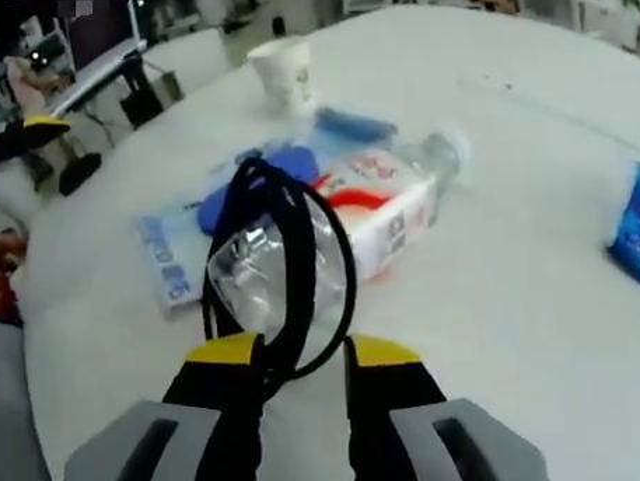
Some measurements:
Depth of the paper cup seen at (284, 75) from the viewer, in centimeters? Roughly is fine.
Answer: Relative to the camera, the paper cup seen at (284, 75) sits at a depth of 28cm.
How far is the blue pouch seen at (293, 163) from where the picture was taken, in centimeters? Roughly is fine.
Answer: Along the camera's viewing axis, the blue pouch seen at (293, 163) is 23cm out.
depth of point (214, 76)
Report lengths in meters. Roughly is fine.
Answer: The depth of point (214, 76) is 1.61m.
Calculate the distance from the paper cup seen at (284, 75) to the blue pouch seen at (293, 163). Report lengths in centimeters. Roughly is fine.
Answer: From the paper cup seen at (284, 75) to the blue pouch seen at (293, 163) it is 12cm.
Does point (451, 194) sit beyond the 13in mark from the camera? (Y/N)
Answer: N
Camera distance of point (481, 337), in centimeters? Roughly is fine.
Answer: Looking through the camera, point (481, 337) is about 13cm away.
